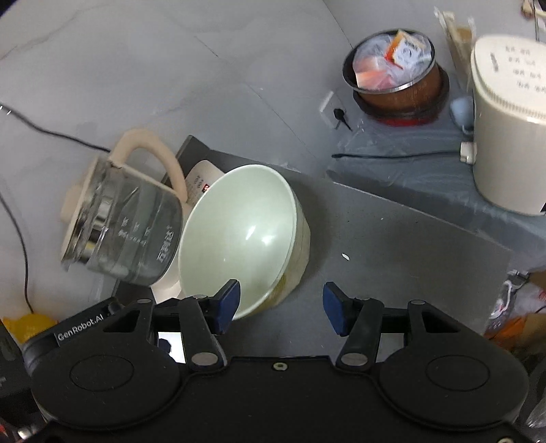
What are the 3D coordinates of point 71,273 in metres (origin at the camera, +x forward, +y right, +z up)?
(0.352, -0.392, -0.093)

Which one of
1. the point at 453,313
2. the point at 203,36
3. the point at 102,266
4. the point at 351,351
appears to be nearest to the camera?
the point at 351,351

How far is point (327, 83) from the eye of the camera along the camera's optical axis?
62.9 centimetres

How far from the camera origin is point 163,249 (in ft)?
0.96

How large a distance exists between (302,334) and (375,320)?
0.563 ft

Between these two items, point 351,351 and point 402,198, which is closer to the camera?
point 351,351

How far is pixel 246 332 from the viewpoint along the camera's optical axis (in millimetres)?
267

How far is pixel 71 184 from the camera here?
12.36 inches

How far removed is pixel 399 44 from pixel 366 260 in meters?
0.48

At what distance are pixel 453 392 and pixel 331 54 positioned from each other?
0.77m

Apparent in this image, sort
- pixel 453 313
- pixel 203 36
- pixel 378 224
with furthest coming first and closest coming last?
pixel 203 36
pixel 378 224
pixel 453 313

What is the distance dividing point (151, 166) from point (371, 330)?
0.41 m

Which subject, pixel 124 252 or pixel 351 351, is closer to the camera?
pixel 351 351

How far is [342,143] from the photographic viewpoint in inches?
23.29

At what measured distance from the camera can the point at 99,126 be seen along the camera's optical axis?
31.7 centimetres

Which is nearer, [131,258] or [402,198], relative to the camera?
[131,258]

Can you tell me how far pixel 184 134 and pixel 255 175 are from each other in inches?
10.65

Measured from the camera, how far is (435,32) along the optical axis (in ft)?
1.28

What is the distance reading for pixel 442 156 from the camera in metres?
0.43

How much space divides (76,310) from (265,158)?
54.6 cm

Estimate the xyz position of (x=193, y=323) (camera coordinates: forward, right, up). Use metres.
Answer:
(0.073, -0.027, -0.032)

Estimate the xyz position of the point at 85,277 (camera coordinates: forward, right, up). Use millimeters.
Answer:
(376, -373, -102)

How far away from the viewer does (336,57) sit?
0.61 metres
